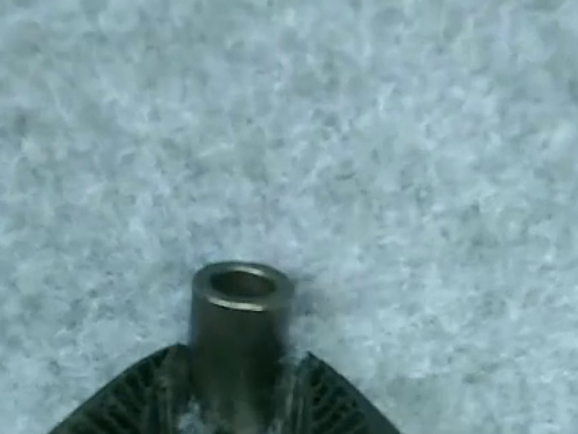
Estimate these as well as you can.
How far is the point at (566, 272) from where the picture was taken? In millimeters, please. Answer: roughly 115 mm
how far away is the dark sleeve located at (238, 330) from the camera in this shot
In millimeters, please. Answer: roughly 101 mm
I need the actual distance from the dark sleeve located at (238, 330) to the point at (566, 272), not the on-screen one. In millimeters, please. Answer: roughly 62 mm
